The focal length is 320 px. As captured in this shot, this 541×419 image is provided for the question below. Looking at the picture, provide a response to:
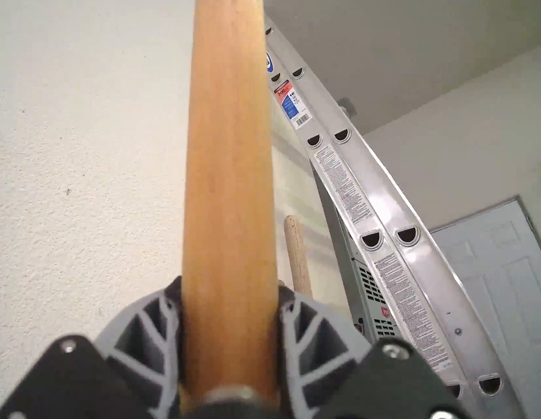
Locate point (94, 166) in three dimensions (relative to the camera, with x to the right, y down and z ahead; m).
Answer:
(-0.250, -0.062, 0.419)

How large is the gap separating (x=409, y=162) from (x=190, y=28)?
2.52m

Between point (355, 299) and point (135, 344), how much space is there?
1322 millimetres

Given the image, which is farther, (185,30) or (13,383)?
(185,30)

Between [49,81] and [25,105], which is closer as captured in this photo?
[25,105]

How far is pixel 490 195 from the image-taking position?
97.04 inches

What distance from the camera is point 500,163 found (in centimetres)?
248.7

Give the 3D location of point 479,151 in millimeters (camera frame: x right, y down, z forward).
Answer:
(1761, -480, 2599)

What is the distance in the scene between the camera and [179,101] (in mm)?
670

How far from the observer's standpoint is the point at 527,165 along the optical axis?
7.769ft

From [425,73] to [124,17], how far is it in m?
2.70

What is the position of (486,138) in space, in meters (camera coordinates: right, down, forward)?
(1.834, -0.592, 2.601)

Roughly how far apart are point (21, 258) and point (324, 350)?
34.5 centimetres

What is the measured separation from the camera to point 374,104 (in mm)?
2879

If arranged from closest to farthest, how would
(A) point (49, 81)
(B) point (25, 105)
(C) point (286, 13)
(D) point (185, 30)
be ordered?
1. (B) point (25, 105)
2. (A) point (49, 81)
3. (D) point (185, 30)
4. (C) point (286, 13)

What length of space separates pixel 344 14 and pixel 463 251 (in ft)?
6.42

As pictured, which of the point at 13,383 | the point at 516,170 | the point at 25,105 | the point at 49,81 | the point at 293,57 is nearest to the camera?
the point at 13,383

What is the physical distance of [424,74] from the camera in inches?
104.00

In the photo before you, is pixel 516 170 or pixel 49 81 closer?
pixel 49 81

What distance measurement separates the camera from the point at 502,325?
2.13m

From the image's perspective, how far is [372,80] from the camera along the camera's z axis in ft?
8.59

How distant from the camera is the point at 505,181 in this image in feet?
7.96

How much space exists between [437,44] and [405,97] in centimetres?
57.0
